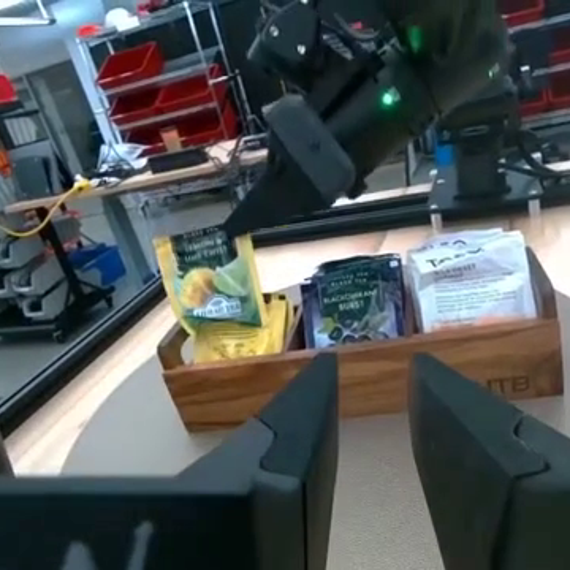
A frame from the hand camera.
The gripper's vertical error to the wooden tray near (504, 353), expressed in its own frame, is 7.5 centimetres down.
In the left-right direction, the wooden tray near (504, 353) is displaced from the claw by 8.8 centimetres to the right.
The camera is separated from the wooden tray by 28.5 centimetres.
